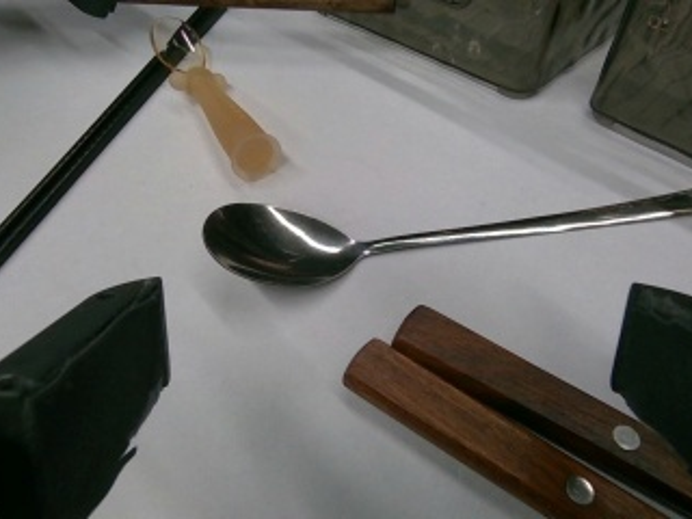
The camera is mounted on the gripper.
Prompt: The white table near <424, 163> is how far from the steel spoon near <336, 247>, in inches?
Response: 2.3 in

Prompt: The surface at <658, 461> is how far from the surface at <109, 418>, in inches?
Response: 4.5 in

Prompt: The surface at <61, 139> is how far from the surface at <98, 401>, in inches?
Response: 8.1 in

